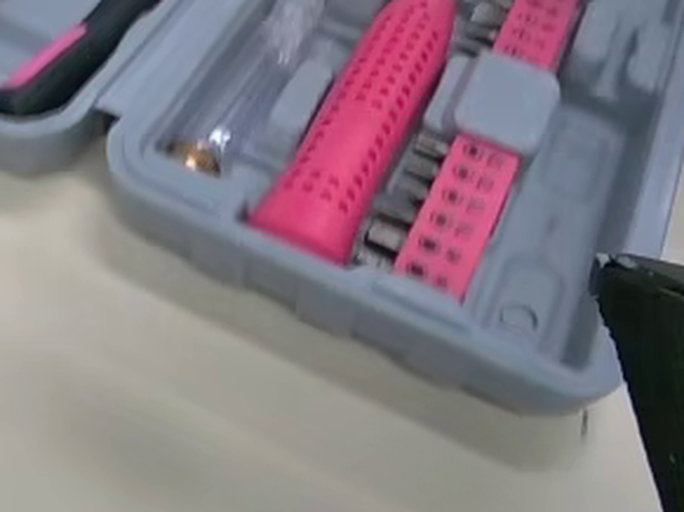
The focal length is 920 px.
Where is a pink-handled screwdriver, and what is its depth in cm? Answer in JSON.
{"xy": [318, 203], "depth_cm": 20.2}
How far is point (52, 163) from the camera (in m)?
0.22
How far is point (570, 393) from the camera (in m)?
0.18
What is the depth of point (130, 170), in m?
0.20
